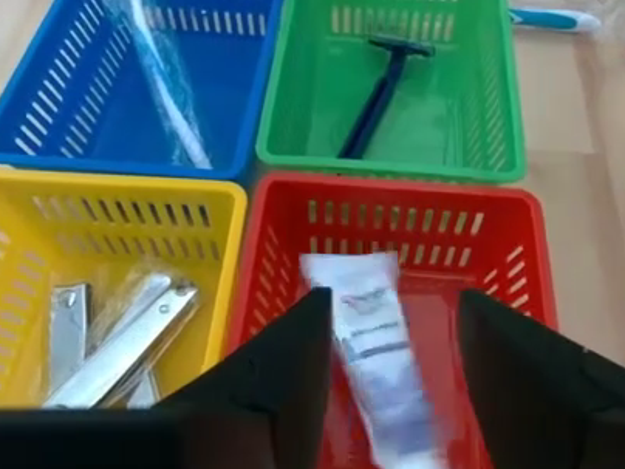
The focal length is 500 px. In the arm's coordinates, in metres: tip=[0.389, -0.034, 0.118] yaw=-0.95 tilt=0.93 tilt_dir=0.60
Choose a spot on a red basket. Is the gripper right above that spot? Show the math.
Red basket: at (503, 254)
Spot straight below the gripper: (370, 428)
Offset right in the image: about 0.055 m
Offset up in the image: about 0.061 m
Image right, in the arm's axes = (cos(yaw), sin(yaw)) = (cos(-0.95), sin(-0.95)) = (0.582, -0.813)
Image up, in the arm's axes = (-sin(yaw), cos(yaw)) = (0.813, 0.582)
Move = offset right * image right + offset up * image up = 0.055 * (0.582, -0.813) + 0.061 * (0.813, 0.582) = (0.082, -0.009) m
Target = tip + move = (0.389, -0.034) + (0.082, -0.009) = (0.471, -0.043) m
Distance to move = sqrt(0.082^2 + (-0.009)^2) = 0.082 m
Lined up (within 0.02 m)? 0.082 >= 0.02, so no
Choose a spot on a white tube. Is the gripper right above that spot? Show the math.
White tube: at (372, 350)
Spot straight below the gripper: (370, 428)
Offset right in the image: about -0.002 m
Offset up in the image: about 0.018 m
Image right, in the arm's axes = (cos(yaw), sin(yaw)) = (cos(-0.95), sin(-0.95)) = (0.582, -0.813)
Image up, in the arm's axes = (-sin(yaw), cos(yaw)) = (0.813, 0.582)
Move = offset right * image right + offset up * image up = -0.002 * (0.582, -0.813) + 0.018 * (0.813, 0.582) = (0.013, 0.012) m
Target = tip + move = (0.389, -0.034) + (0.013, 0.012) = (0.402, -0.022) m
Distance to move = sqrt(0.013^2 + 0.012^2) = 0.018 m
Lined up (within 0.02 m)? 0.018 < 0.02, so yes
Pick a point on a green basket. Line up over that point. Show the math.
Green basket: at (488, 115)
Spot straight below the gripper: (370, 428)
Offset right in the image: about 0.059 m
Offset up in the image: about 0.139 m
Image right, in the arm's axes = (cos(yaw), sin(yaw)) = (cos(-0.95), sin(-0.95)) = (0.582, -0.813)
Image up, in the arm's axes = (-sin(yaw), cos(yaw)) = (0.813, 0.582)
Move = offset right * image right + offset up * image up = 0.059 * (0.582, -0.813) + 0.139 * (0.813, 0.582) = (0.147, 0.033) m
Target = tip + move = (0.389, -0.034) + (0.147, 0.033) = (0.536, -0.001) m
Distance to move = sqrt(0.147^2 + 0.033^2) = 0.151 m
Lined up before the move (within 0.02 m)? 0.151 >= 0.02, so no
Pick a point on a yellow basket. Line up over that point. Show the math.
Yellow basket: at (0, 279)
Spot straight below the gripper: (370, 428)
Offset right in the image: about -0.155 m
Offset up in the image: about 0.052 m
Image right, in the arm's axes = (cos(yaw), sin(yaw)) = (cos(-0.95), sin(-0.95)) = (0.582, -0.813)
Image up, in the arm's axes = (-sin(yaw), cos(yaw)) = (0.813, 0.582)
Move = offset right * image right + offset up * image up = -0.155 * (0.582, -0.813) + 0.052 * (0.813, 0.582) = (-0.048, 0.156) m
Target = tip + move = (0.389, -0.034) + (-0.048, 0.156) = (0.341, 0.122) m
Distance to move = sqrt((-0.048)^2 + 0.156^2) = 0.163 m
Lined up before the move (within 0.02 m)? 0.163 >= 0.02, so no
